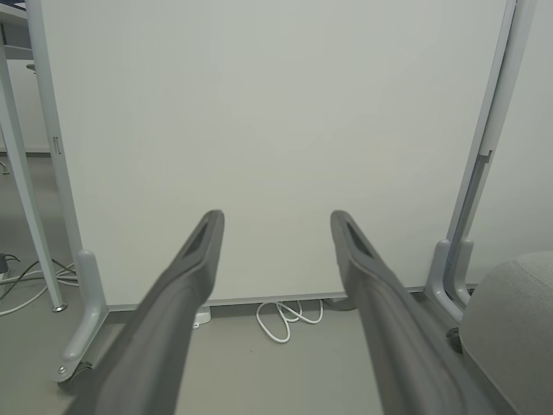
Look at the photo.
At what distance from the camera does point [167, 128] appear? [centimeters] 60.4
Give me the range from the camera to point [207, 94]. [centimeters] 58.7
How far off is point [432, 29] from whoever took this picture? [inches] 23.0
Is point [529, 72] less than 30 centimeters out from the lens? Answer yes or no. no
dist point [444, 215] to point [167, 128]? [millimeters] 757
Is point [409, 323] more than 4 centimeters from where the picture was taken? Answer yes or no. yes
